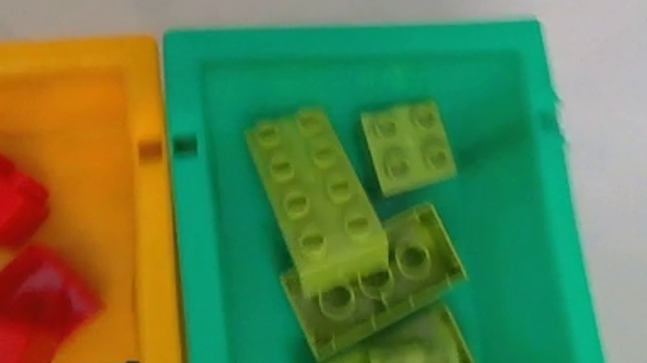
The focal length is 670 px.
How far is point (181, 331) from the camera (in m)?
0.179
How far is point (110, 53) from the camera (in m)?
0.188
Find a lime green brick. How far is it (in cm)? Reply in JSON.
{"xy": [331, 227], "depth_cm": 22.8}
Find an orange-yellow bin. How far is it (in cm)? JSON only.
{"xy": [71, 108], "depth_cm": 21.0}
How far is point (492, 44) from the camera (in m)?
0.214
